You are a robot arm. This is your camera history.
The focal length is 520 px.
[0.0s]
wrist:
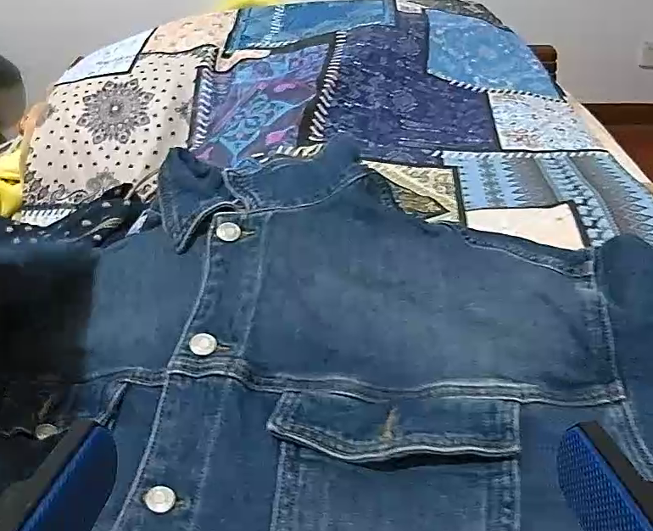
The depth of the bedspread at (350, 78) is 59.0 cm.
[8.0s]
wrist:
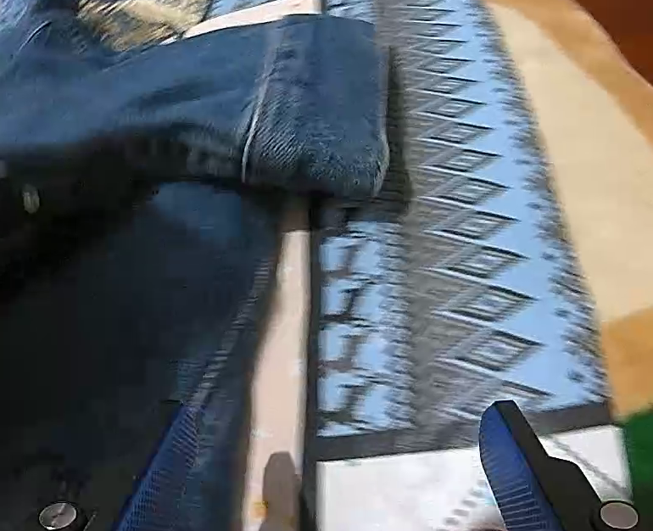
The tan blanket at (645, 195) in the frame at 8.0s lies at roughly 16.3 cm from the camera.
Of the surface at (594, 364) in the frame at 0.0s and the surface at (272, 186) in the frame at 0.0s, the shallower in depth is the surface at (594, 364) in the frame at 0.0s.
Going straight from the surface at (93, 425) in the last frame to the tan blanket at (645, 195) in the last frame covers 20.9 cm.
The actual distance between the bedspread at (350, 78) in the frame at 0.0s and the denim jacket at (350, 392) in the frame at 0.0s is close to 41.8 cm.
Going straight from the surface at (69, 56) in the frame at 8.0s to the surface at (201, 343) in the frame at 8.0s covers 23.2 cm.
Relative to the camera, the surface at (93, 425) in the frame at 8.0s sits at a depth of 15.7 cm.
